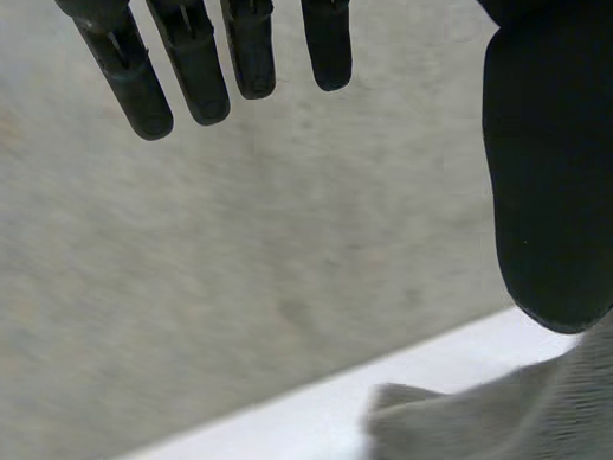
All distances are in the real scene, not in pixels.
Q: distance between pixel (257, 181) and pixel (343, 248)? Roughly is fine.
15 cm
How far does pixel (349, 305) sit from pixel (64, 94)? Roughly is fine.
45 cm
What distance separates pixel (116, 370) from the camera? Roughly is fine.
57 cm
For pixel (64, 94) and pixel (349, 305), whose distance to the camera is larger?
pixel (349, 305)
